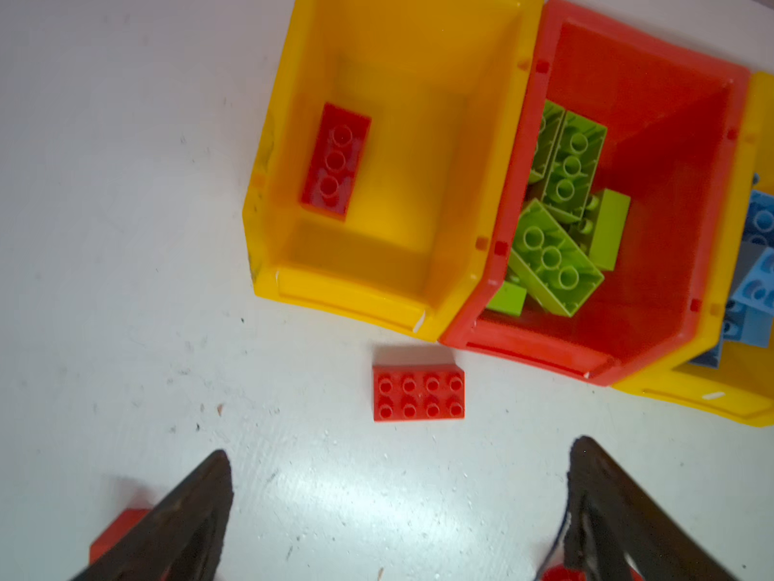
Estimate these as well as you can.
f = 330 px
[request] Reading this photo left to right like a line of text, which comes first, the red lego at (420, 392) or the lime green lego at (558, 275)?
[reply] the red lego
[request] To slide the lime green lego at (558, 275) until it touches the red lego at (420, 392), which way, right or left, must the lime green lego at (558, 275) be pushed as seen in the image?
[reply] left
